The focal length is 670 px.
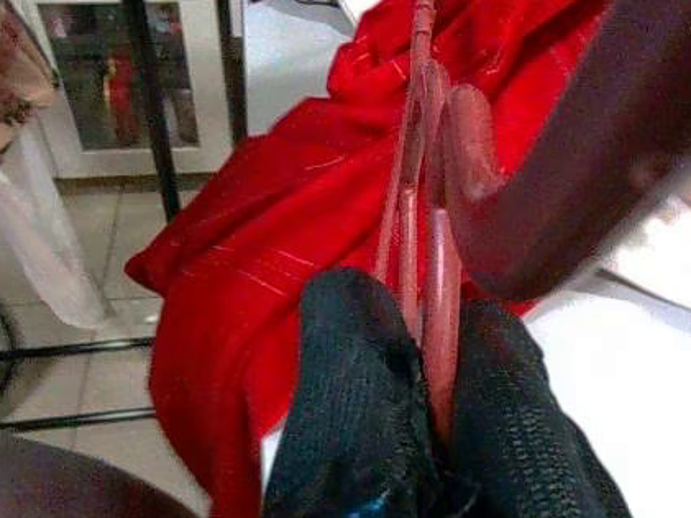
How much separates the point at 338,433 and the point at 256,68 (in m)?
0.345

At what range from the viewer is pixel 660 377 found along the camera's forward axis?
0.258 m

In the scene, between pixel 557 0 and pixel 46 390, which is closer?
pixel 557 0

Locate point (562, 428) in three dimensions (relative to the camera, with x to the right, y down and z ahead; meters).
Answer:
(0.021, 0.017, 0.064)

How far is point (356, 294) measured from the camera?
79 mm

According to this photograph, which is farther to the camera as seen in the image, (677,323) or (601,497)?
(677,323)

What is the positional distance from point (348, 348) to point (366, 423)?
0.011 meters

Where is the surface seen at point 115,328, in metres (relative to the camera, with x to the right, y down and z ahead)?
(-0.379, 0.116, 1.100)

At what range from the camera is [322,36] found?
0.391m

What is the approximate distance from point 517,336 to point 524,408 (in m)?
0.013

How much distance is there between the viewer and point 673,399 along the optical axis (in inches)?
9.86

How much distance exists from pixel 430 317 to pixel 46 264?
1.015 metres

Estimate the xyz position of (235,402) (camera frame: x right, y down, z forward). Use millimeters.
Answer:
(-37, 49, 223)

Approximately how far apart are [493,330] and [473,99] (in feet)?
0.086

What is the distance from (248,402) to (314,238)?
6.4cm

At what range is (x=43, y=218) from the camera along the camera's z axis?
0.935m

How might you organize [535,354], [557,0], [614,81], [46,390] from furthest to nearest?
1. [46,390]
2. [557,0]
3. [535,354]
4. [614,81]

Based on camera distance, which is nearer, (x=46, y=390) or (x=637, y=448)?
(x=637, y=448)

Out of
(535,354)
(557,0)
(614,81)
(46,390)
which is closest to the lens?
(614,81)

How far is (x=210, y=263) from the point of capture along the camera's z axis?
0.258 m

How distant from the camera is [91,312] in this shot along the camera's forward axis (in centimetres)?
107.5

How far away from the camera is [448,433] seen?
0.222 ft

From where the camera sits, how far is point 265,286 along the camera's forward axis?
0.780 feet
